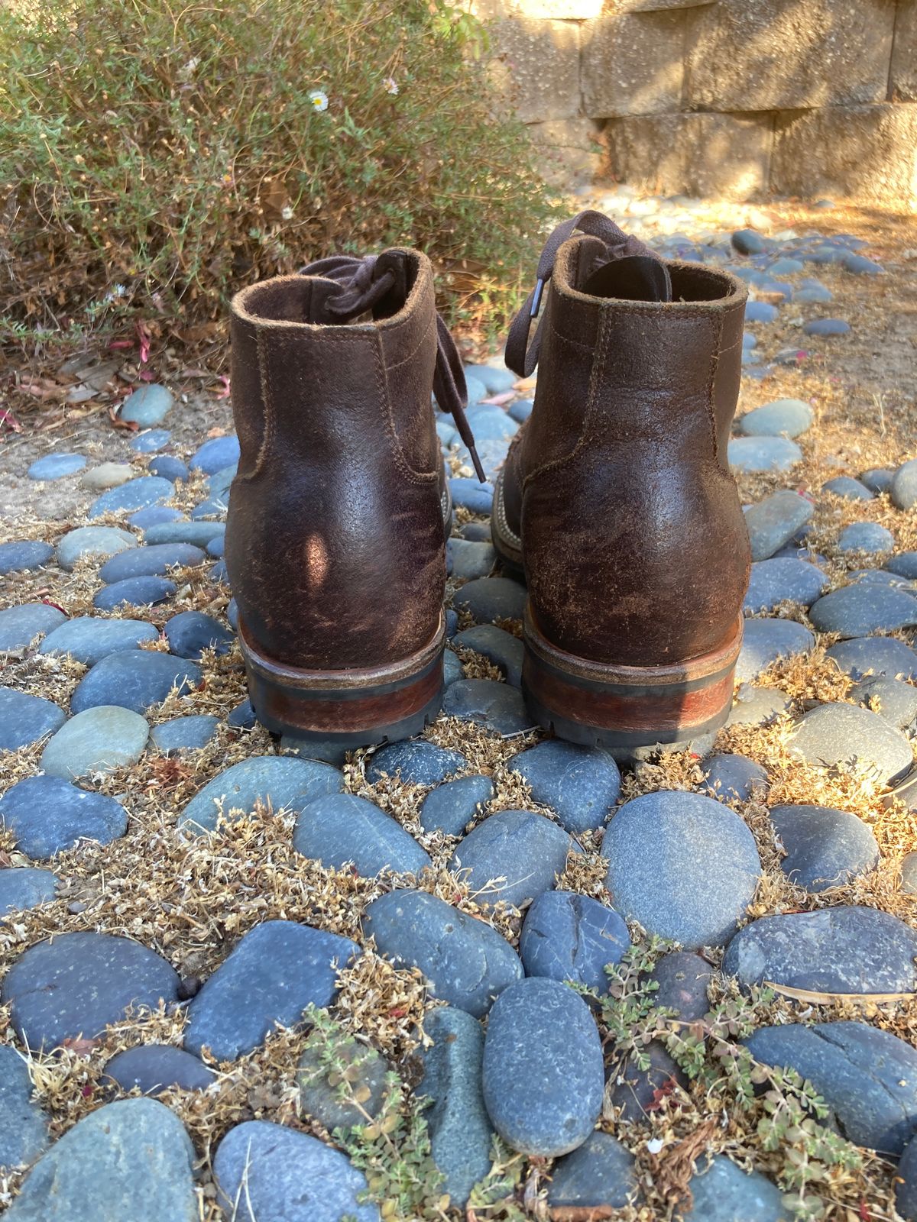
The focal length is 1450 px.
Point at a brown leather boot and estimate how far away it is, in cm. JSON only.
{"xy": [627, 492], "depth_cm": 50.9}
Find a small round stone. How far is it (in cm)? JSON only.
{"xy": [456, 1101], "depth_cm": 43.6}
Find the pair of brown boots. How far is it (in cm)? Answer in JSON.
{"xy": [556, 495], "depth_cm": 52.8}
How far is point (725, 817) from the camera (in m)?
0.524
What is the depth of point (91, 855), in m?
0.517
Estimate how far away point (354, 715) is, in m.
0.541
